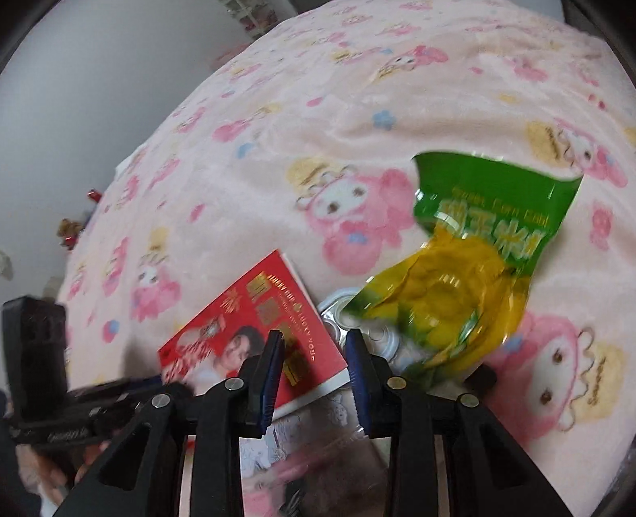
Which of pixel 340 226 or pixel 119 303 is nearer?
pixel 340 226

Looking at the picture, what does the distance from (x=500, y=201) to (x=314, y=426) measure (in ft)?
0.493

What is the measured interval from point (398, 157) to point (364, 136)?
38 mm

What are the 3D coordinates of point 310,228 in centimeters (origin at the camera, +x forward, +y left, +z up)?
(15.9, 0.5, 1.9)

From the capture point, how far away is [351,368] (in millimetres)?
91

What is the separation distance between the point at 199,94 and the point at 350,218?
2.207 feet

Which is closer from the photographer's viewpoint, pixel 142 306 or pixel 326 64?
pixel 142 306

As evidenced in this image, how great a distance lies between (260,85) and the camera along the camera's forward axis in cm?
35.1

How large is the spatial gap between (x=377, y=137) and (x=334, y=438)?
0.201 metres

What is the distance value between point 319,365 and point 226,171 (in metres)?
0.198

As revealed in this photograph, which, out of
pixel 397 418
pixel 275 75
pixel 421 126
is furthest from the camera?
pixel 275 75

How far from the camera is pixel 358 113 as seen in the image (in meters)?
0.194

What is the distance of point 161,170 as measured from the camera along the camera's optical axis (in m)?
0.332

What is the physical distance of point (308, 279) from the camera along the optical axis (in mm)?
144

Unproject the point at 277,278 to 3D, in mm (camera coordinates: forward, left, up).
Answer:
(149, 24, -12)

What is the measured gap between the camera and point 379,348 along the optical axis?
0.365 feet

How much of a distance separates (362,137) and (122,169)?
0.687m

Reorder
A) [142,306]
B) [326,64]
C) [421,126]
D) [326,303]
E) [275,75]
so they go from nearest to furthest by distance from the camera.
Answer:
[326,303] < [421,126] < [142,306] < [326,64] < [275,75]

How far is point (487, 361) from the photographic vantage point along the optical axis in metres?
0.090

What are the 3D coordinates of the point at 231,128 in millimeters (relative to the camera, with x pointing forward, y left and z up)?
(283, 112, 173)

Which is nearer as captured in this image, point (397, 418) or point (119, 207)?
point (397, 418)

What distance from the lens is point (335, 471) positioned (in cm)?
8.7

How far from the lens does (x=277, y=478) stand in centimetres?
9.3
